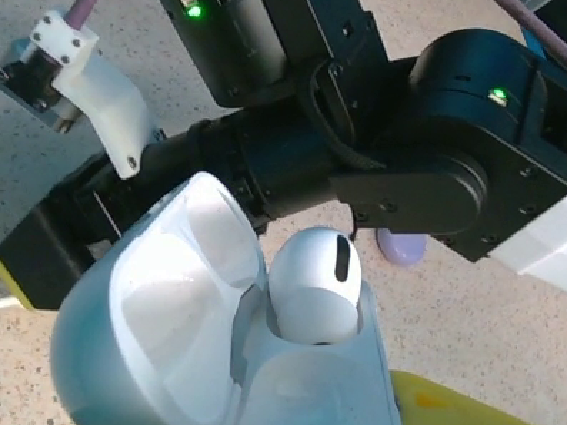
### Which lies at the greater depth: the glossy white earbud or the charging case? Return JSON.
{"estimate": "glossy white earbud"}

